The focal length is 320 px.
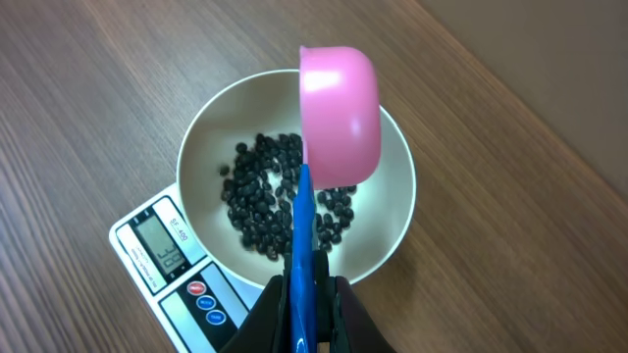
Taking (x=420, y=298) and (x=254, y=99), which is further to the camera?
(x=420, y=298)

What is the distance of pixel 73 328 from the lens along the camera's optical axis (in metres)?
0.26

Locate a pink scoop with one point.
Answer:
[338, 108]

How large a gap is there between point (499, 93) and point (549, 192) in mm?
136

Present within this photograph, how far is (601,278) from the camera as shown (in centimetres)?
33.3

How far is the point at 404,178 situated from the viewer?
0.788ft

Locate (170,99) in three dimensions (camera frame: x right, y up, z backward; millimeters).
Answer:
(-152, 83, -342)

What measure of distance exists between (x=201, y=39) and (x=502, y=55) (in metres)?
0.37

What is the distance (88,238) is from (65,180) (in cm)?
6.3

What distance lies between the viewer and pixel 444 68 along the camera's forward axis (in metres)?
0.41

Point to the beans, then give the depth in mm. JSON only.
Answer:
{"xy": [257, 196], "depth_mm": 269}

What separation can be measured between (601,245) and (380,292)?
0.860 ft

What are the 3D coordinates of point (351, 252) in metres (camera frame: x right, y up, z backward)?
(0.033, -0.061, -0.254)

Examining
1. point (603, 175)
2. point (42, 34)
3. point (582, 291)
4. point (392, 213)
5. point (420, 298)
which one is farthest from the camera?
point (603, 175)

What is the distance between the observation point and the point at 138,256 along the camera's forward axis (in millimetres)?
268

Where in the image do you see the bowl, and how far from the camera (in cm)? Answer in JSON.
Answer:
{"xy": [393, 226], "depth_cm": 23.3}

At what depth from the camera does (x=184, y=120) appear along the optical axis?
336mm

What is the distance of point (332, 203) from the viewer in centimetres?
28.2

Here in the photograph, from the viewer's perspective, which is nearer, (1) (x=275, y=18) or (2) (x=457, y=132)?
(2) (x=457, y=132)

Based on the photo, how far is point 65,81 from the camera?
33.4cm
